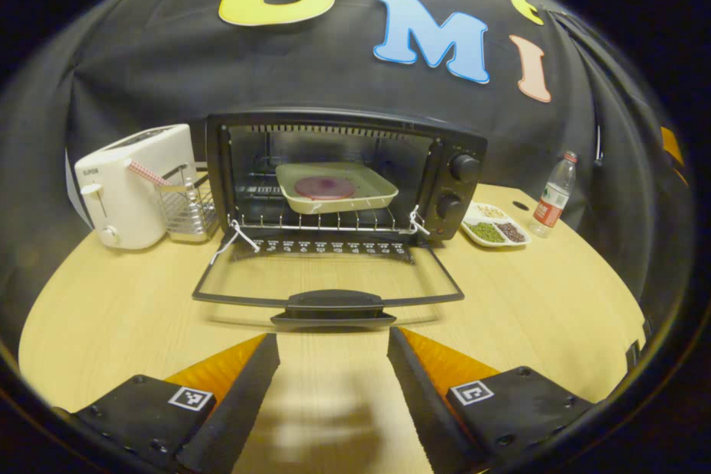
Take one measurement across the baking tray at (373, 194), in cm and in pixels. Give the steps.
True span ≈ 16.1 cm
Edges: (281, 189), (393, 185)
Apparent span = √((393 - 281)² + (189 - 185)²) = 112 px
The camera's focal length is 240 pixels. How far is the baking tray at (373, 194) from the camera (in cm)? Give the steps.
Depth = focal length × true span / apparent span = 240 × 16.1 / 112 = 34.5 cm
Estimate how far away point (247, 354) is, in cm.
11.2
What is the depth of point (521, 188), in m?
0.667
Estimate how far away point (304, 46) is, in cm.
42.0
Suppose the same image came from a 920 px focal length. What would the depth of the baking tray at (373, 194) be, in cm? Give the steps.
Depth = focal length × true span / apparent span = 920 × 16.1 / 112 = 132.3 cm
